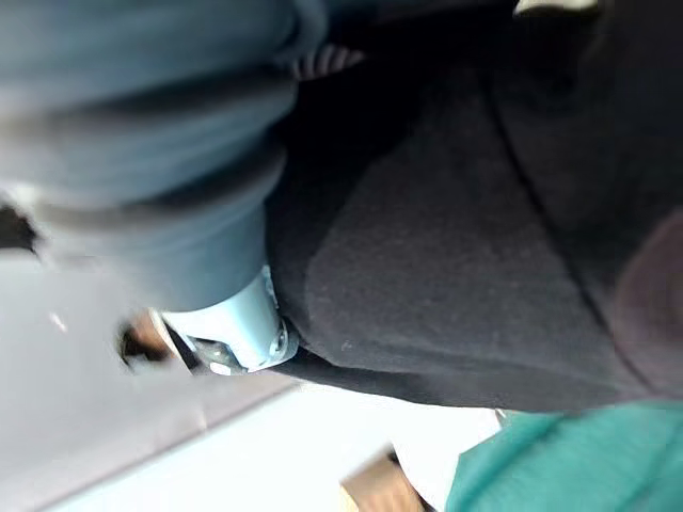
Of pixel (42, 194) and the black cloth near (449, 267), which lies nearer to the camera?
pixel (42, 194)
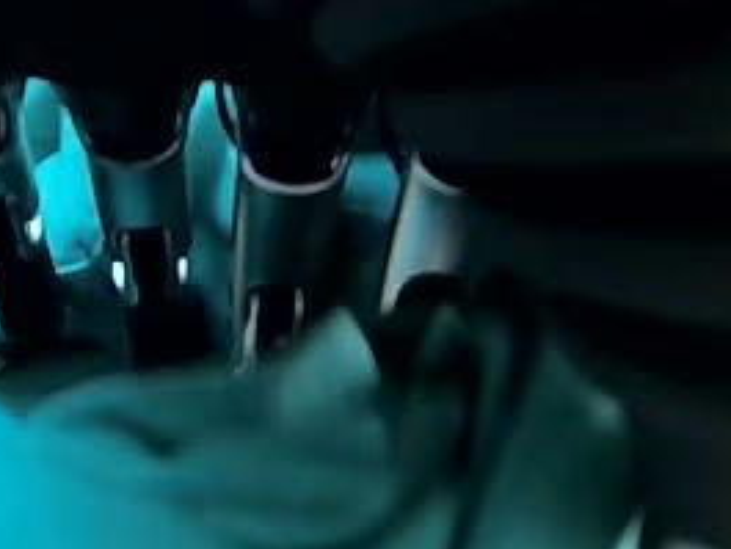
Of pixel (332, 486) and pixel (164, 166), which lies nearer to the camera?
pixel (332, 486)
